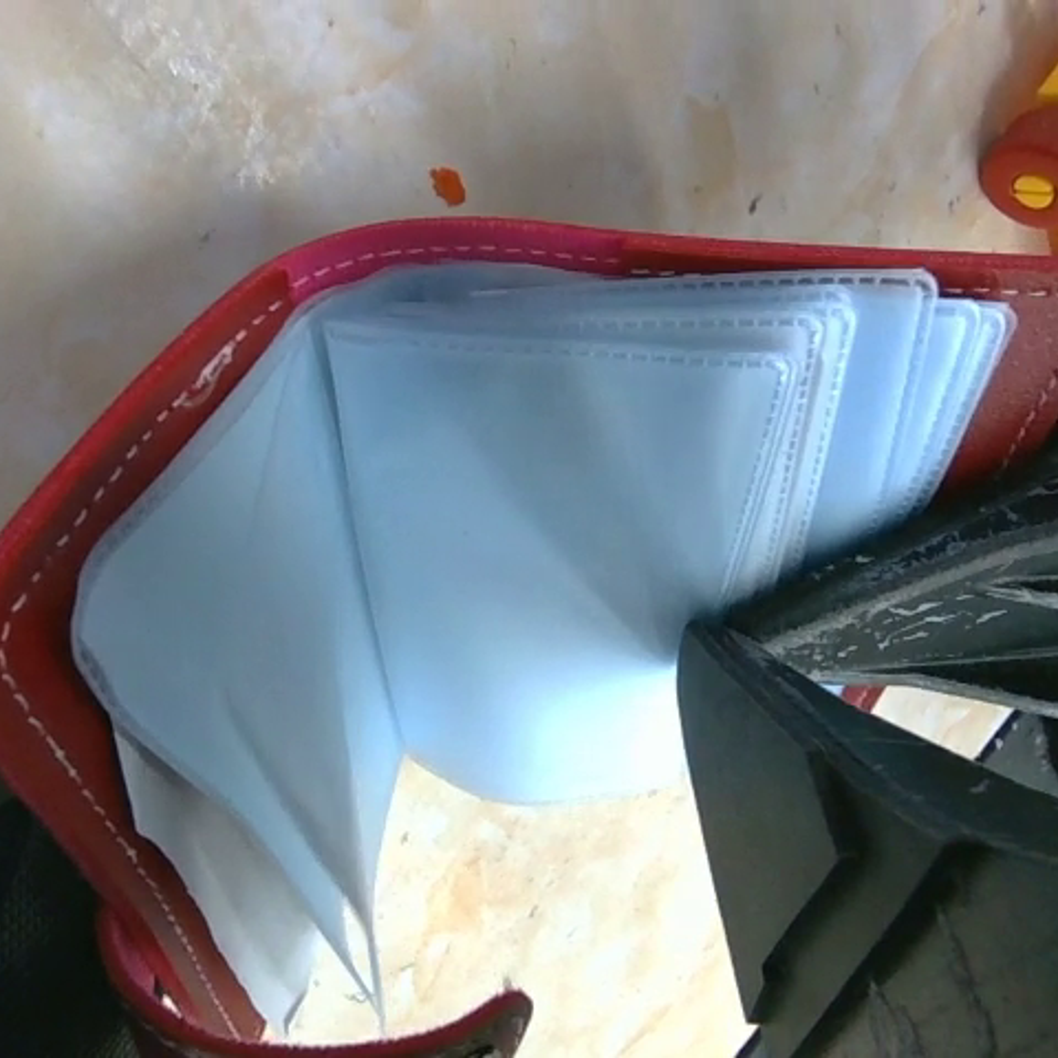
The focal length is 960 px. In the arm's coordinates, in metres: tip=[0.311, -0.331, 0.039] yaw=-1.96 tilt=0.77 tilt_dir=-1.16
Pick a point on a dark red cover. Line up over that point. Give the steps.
Dark red cover: pixel (14, 684)
Spot straight below the gripper: (461, 652)
Offset right in the image ≈ -0.066 m
Offset up in the image ≈ 0.027 m (measured parallel to the ground, though from here the point appears below the landing spot)
Image right, in the arm's axes = (cos(yaw), sin(yaw)) = (cos(-1.96), sin(-1.96)) = (-0.379, -0.925)
Image up, in the arm's axes = (-sin(yaw), cos(yaw)) = (0.925, -0.379)
Move = offset right × image right + offset up × image up = -0.066 × (-0.379, -0.925) + 0.027 × (0.925, -0.379) = (0.050, 0.051) m
Target = tip + move = (0.311, -0.331) + (0.050, 0.051) = (0.361, -0.280) m
Distance to move = √(0.050² + 0.051²) = 0.071 m
Lined up already (within 0.02 m)? 0.071 ≥ 0.02, so no
